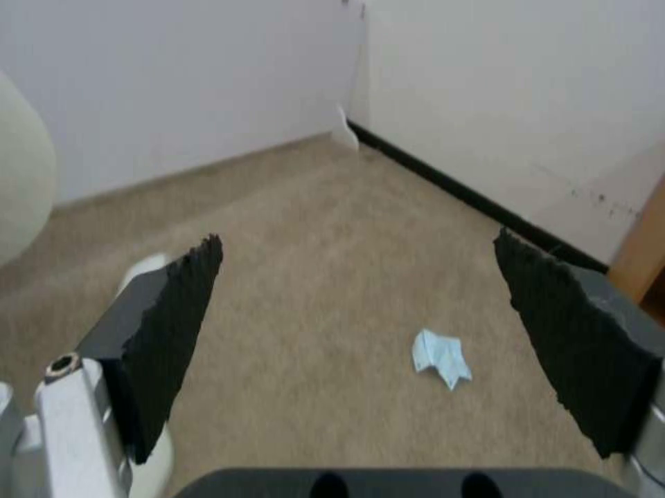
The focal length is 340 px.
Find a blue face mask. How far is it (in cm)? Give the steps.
Location: (441, 356)
Opposite edges: (413, 342), (471, 373)
Size in pixels = sqrt((471 - 413)^2 + (373 - 342)^2) = 66 px
Actual size: about 12.4 cm
Depth = focal length * actual size / size in pixels = 340 * 12.4 / 66 = 63.9 cm
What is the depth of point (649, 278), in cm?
81.1
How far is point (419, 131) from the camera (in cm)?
133.9
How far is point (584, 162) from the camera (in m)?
1.07
